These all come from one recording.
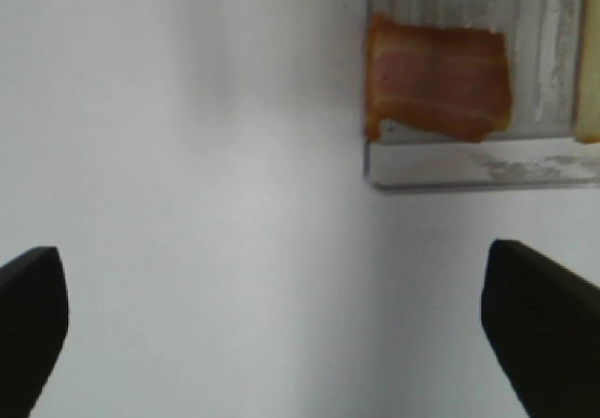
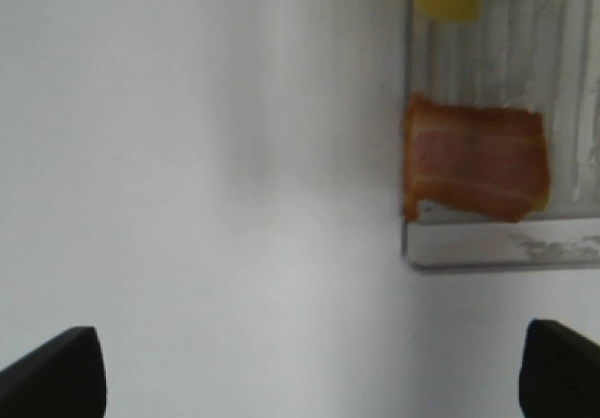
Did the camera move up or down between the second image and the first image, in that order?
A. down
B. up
A
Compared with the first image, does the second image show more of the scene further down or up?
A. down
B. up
B
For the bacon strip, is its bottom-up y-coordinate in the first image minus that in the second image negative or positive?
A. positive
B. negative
A
